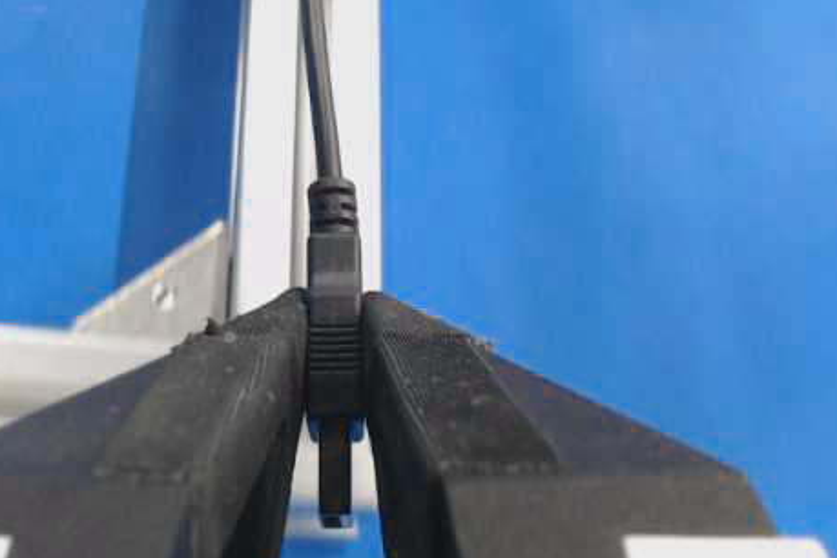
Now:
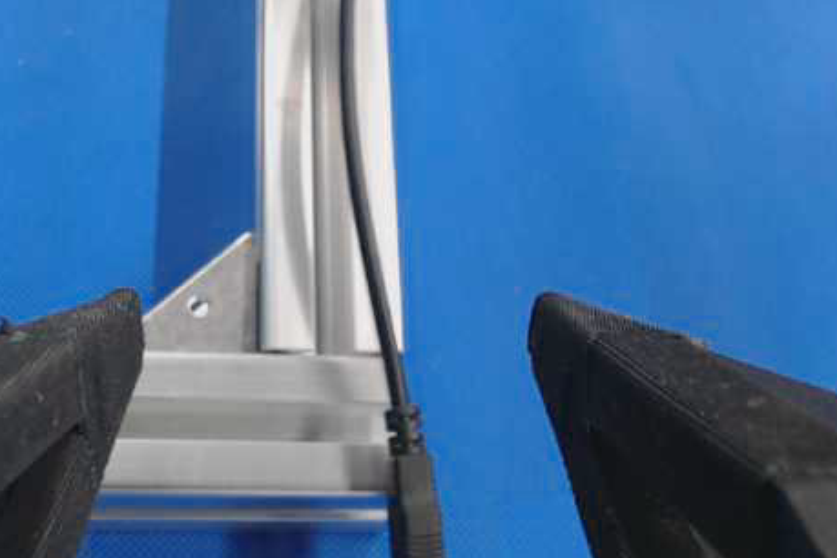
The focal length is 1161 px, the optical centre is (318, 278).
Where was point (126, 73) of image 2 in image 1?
[99, 66]
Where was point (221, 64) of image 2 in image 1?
[198, 63]
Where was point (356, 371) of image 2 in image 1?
hidden
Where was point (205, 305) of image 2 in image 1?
[171, 297]
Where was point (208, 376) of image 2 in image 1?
hidden
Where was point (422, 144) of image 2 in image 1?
[403, 155]
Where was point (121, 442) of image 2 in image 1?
hidden
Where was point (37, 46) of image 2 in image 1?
[6, 33]
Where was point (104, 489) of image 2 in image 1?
hidden
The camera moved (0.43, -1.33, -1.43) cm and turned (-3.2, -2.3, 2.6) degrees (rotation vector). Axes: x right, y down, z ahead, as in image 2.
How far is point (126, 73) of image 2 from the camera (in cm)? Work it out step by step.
Match in image 1: (99, 66)
Lens distortion: small
Without the rotation = (99, 66) rotated by (3.2, 2.3, -2.6) degrees = (134, 9)
Parallax in y = 9 − 73 = -64 px
Pixels from centre = 9 − 278 = -269 px
Depth = (focal length × move down − pixels from centre × move ahead) / parallax = (1161 × (-1.33) − (-269) × (-1.43)) / (-64) = (-1544.13 − 384.67) / (-64) = -1928.8 / (-64) = 30.1 cm
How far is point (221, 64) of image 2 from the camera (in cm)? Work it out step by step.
Match in image 1: (198, 63)
Lens distortion: small
Without the rotation = (198, 63) rotated by (3.2, 2.3, -2.6) degrees = (233, 1)
Parallax in y = 1 − 64 = -63 px
Pixels from centre = 1 − 278 = -277 px
Depth = (focal length × move down − pixels from centre × move ahead) / parallax = (1161 × (-1.33) − (-277) × (-1.43)) / (-63) = (-1544.13 − 396.11) / (-63) = -1940.24 / (-63) = 30.8 cm
